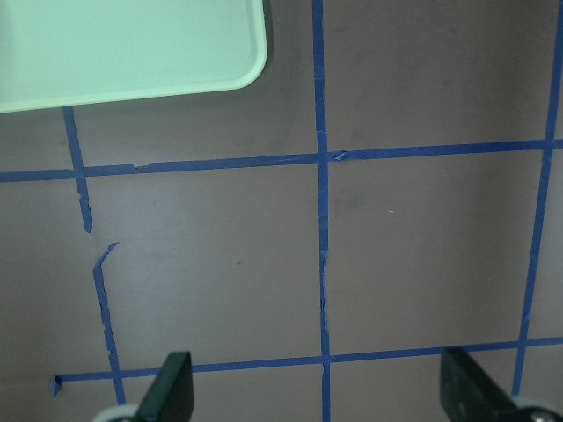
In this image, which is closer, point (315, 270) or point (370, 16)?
point (370, 16)

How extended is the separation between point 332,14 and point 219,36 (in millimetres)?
105

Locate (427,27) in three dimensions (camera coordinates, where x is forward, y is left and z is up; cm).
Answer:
(38.2, -13.6, 17.3)

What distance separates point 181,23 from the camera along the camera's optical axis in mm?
368

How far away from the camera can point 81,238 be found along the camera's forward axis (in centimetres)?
42.2

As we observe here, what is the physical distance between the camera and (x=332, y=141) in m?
0.408

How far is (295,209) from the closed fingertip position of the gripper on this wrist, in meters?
0.273

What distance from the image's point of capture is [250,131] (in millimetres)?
400

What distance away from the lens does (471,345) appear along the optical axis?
48.7 cm

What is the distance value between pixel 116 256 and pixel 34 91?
17.6cm

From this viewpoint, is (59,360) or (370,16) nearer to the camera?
(370,16)

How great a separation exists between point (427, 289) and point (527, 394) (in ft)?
0.688

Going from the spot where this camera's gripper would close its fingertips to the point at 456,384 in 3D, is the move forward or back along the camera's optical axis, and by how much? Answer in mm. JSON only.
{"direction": "back", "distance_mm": 29}

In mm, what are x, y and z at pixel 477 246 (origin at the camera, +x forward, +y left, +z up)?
(450, -214, -38)

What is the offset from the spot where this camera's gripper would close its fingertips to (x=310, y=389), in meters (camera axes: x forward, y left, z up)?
(0.332, -0.022, -0.155)

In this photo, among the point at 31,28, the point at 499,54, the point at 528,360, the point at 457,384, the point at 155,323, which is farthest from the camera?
the point at 528,360

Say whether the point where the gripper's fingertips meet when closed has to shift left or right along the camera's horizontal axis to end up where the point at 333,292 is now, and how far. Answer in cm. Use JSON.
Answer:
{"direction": "right", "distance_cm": 4.5}

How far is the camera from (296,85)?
0.390 metres

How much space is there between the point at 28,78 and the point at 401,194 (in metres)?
0.377

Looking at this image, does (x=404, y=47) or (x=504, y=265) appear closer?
(x=404, y=47)

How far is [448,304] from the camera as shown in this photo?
0.469m

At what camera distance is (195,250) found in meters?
0.433

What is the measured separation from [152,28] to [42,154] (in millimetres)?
162

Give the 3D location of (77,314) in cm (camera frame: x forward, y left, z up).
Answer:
(44.7, 22.4, -11.2)

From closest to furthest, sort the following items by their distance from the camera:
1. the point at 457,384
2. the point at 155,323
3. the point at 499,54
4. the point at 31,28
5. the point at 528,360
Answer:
1. the point at 457,384
2. the point at 31,28
3. the point at 499,54
4. the point at 155,323
5. the point at 528,360

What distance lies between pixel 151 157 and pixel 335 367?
316mm

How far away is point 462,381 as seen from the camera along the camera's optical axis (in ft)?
0.416
